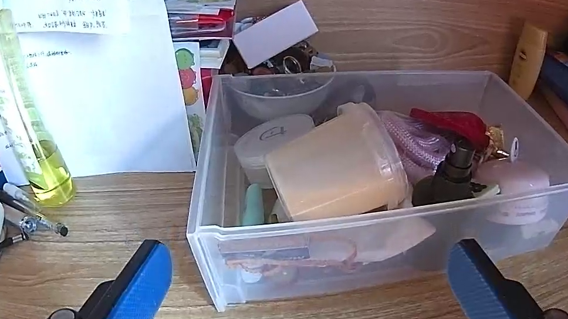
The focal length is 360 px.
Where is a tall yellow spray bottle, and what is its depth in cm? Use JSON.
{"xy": [17, 94], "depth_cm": 20.3}
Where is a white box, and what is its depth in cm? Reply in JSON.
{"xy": [275, 32], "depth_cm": 30.7}
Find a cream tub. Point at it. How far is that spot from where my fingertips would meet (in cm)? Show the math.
Where the fingertips would meet: at (310, 238), depth ≈ 13.1 cm
Cream tub: at (334, 170), depth ≈ 18.8 cm
Forward = object depth - fingertip depth = 18.8 - 13.1 = 5.7 cm
Right of the fingertips ≈ 1.2 cm
Down from the fingertips ≈ -2.1 cm
Total distance = sqrt(forward^2 + right^2 + down^2) = sqrt(5.7^2 + 1.2^2 + (-2.1)^2) = 6.2 cm
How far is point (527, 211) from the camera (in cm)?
19.1
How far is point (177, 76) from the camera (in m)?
0.254
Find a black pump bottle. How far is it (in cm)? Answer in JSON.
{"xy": [451, 170], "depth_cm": 18.7}
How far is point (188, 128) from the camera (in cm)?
28.2
